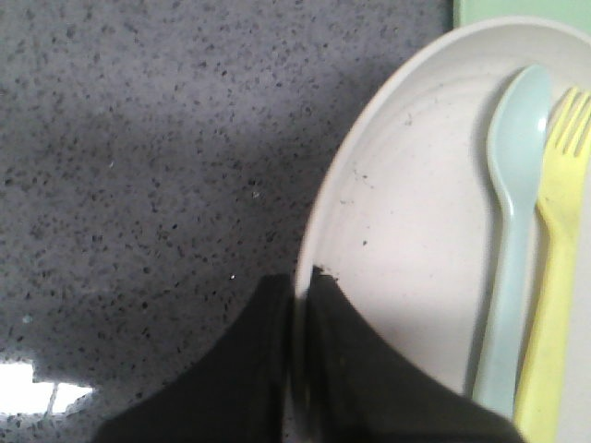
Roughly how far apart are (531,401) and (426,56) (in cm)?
13.8

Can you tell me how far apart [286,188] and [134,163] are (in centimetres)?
6.6

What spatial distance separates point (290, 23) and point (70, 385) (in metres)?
0.181

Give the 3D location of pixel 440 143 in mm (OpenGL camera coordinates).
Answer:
(53, 21, -167)

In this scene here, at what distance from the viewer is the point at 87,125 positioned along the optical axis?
0.603ft

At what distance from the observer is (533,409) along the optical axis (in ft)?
0.580

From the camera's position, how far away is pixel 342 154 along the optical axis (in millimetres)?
124

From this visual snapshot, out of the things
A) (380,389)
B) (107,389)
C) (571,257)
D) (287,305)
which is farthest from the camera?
(571,257)

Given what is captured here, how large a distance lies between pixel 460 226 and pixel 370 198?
0.148 ft

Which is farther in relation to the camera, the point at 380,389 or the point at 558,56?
the point at 558,56

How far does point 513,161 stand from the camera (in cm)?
18.0

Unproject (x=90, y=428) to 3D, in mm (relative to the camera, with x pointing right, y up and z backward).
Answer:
(-75, -83, -167)

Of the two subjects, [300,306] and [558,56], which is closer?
[300,306]

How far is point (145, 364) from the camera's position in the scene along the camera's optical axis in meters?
0.177

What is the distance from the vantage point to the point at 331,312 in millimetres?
97

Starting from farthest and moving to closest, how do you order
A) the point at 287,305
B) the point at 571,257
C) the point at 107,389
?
1. the point at 571,257
2. the point at 107,389
3. the point at 287,305

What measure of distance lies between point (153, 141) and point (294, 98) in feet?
0.222

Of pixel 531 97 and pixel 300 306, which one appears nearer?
pixel 300 306

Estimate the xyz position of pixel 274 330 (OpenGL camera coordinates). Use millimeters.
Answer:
(-4, -26, -89)

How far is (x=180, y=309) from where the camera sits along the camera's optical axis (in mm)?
184

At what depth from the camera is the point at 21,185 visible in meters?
0.173

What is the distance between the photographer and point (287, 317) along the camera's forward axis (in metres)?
0.103
